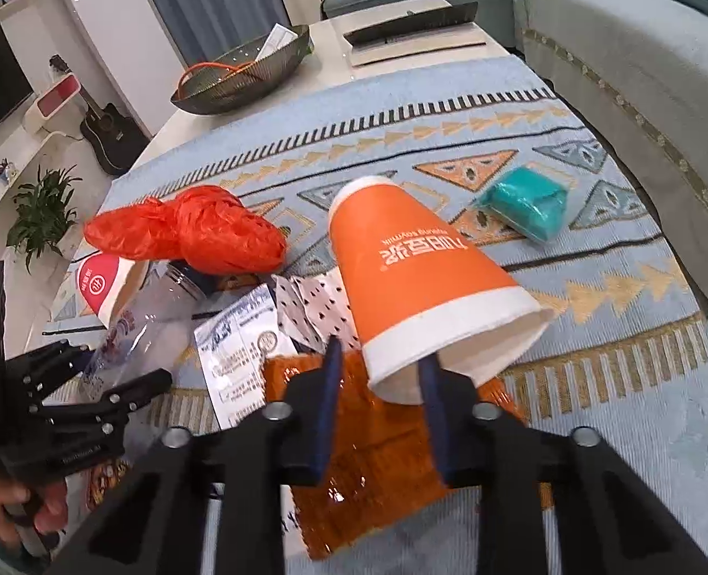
Point (540,291) from point (513,83), distance?
(A) 82.4 cm
(B) 14.9 cm
(C) 46.6 cm
(D) 26.4 cm
D
How far from the camera would you say point (451,446) is?
(A) 3.4 cm
(B) 6.9 cm
(C) 0.8 cm
(D) 1.7 cm
B
Which is nearer to the camera, would you say: point (228,62) or point (310,4)?
(A) point (310,4)
(B) point (228,62)
B
